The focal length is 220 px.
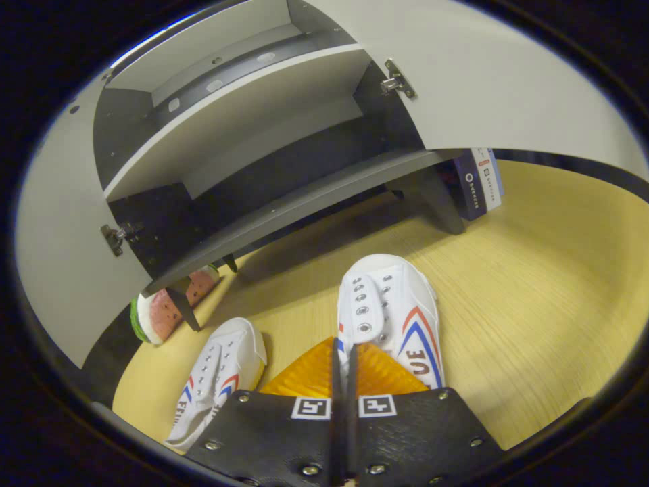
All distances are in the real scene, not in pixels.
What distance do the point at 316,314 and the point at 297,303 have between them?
1.80 inches

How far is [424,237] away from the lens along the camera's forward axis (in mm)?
283

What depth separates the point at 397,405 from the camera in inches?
2.21

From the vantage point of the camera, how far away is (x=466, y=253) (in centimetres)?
20.9

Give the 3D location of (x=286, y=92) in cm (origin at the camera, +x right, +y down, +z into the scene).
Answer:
(-6.2, -25.6, 24.6)

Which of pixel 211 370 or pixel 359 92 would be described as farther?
pixel 359 92

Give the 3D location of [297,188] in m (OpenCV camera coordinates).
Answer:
(-0.062, -0.139, 0.466)

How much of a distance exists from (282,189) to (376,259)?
0.348m

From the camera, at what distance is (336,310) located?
0.231 meters

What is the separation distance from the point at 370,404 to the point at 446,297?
14.9cm

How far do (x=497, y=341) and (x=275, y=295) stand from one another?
294mm

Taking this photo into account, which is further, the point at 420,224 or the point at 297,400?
the point at 420,224

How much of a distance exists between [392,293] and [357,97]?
434mm

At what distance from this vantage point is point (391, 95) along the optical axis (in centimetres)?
21.5

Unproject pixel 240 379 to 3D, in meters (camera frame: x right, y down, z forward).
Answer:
(-0.072, 0.124, 0.134)

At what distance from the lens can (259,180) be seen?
0.461 metres

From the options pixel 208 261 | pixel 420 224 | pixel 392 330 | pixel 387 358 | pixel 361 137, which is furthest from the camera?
pixel 361 137

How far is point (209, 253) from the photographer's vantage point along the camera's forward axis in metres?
0.237

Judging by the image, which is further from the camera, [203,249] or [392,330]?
[203,249]

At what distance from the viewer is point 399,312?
133mm

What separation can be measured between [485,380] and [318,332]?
0.167 m

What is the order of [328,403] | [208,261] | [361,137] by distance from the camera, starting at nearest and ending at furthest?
[328,403] → [208,261] → [361,137]

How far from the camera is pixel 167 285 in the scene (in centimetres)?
25.6
